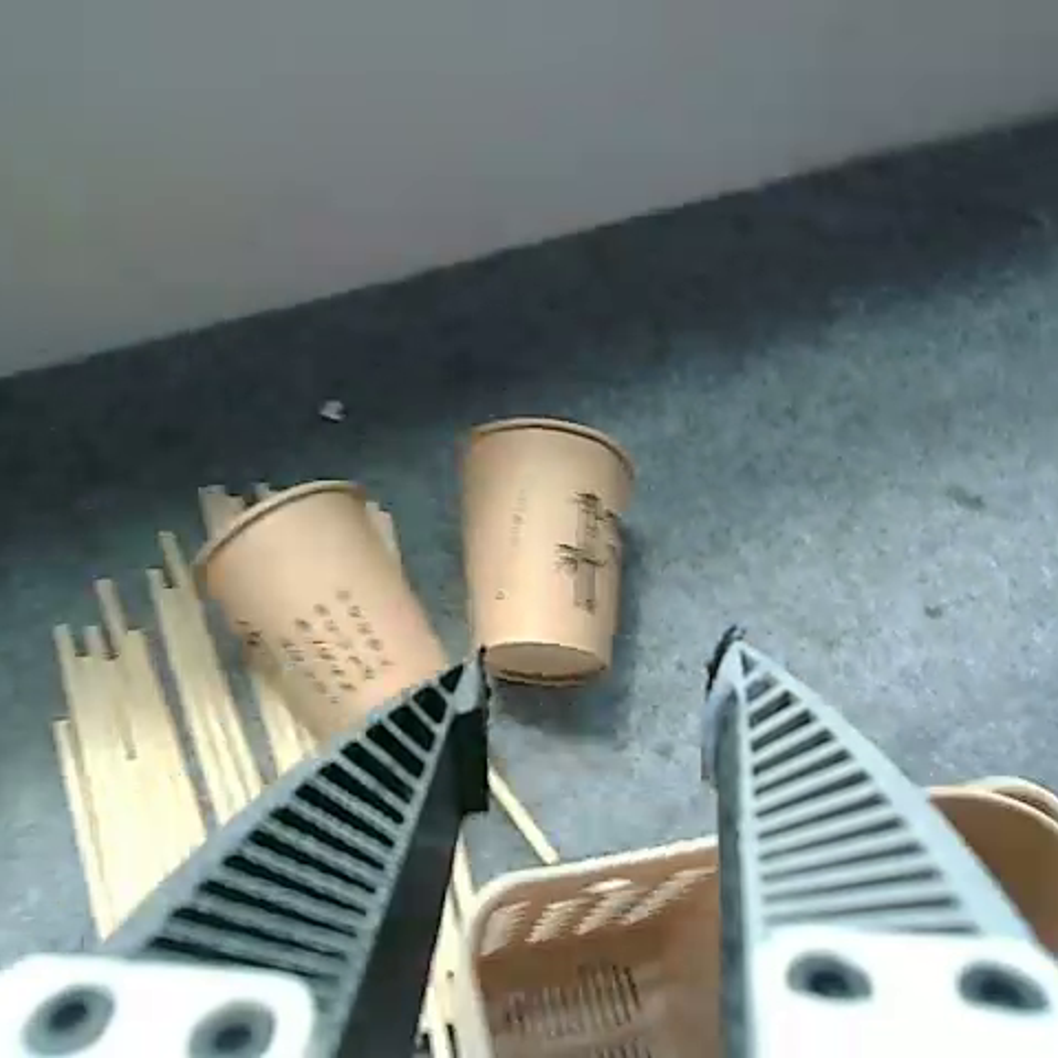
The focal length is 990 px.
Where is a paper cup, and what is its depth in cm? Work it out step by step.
Pixel: (545, 479)
Opposite edges: (548, 419), (548, 684)
Span in the image = 684 - 419 = 265 px
Actual span: about 10.7 cm
Distance from the camera = focal length * actual span / span in the image = 990 * 10.7 / 265 = 40.0 cm
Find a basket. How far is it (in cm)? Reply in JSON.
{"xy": [594, 964], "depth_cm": 36.1}
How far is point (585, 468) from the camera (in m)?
0.401
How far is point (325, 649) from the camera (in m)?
0.361
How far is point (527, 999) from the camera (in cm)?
35.2
